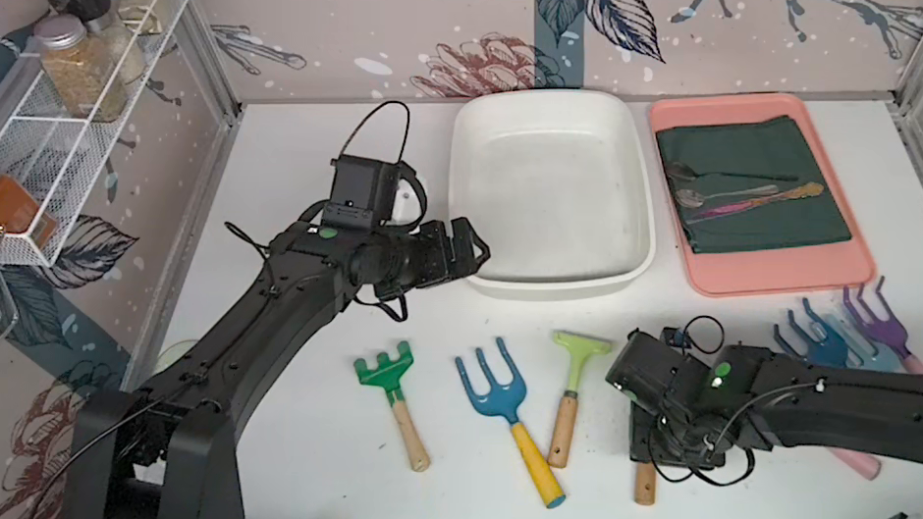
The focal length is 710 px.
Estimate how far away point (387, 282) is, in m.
0.742
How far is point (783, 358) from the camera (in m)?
0.611
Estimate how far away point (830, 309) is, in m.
0.974
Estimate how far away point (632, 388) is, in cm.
69.0
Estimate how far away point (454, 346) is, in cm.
93.8
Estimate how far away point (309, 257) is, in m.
0.604
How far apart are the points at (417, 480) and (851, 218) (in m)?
0.715
